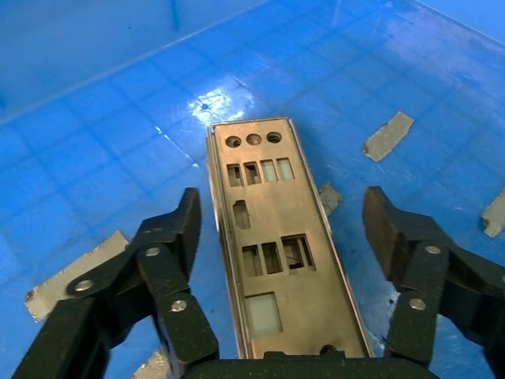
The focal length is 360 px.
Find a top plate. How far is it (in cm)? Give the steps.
Location: (279, 238)
Edge pixels: (224, 251), (331, 233)
Size in pixels = √((331 − 224)² + (251 − 233)²) = 109 px
Physical size ≈ 4.8 cm
Depth = focal length × physical size / size in pixels = 360 × 4.8 / 109 = 15.9 cm
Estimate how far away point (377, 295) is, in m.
0.16
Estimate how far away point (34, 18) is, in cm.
17.8
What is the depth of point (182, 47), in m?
0.24
